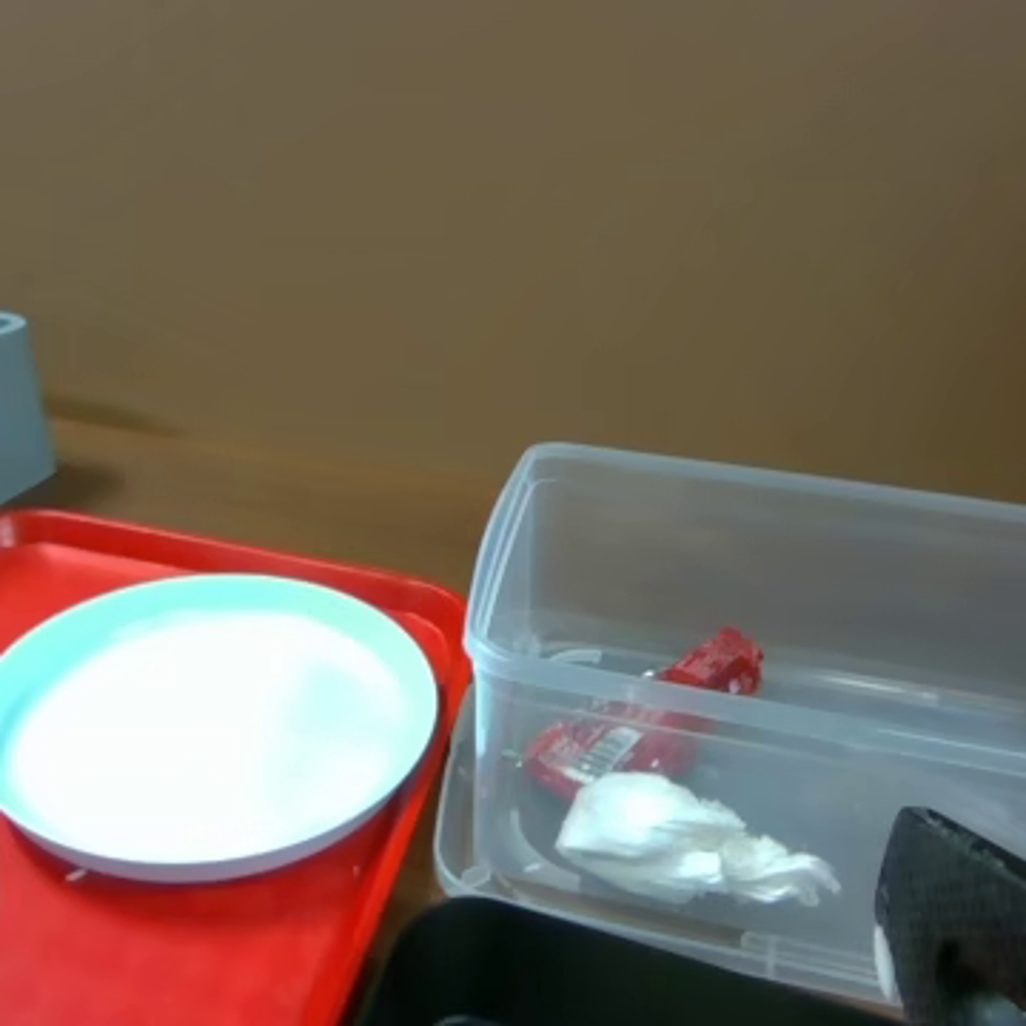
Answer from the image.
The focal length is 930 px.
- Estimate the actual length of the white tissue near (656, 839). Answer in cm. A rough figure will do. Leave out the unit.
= 7
